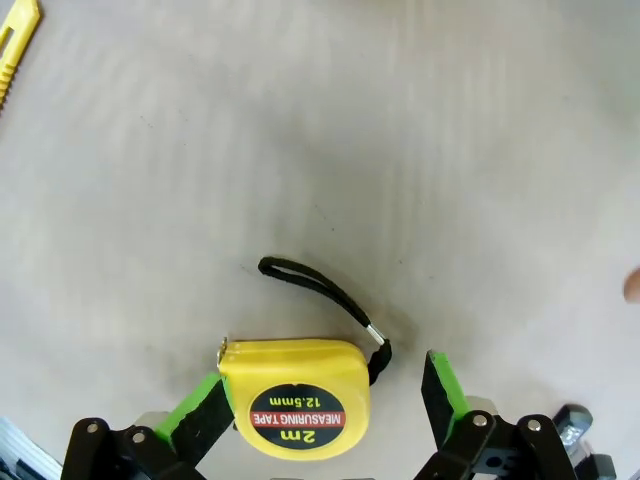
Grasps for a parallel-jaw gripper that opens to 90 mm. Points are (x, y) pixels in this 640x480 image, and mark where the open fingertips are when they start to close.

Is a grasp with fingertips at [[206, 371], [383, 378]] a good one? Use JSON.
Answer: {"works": true}

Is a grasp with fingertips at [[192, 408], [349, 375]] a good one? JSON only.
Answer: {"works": false, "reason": "finger_hits_object"}

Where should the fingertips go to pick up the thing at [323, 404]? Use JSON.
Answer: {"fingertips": [[214, 385], [387, 399]]}

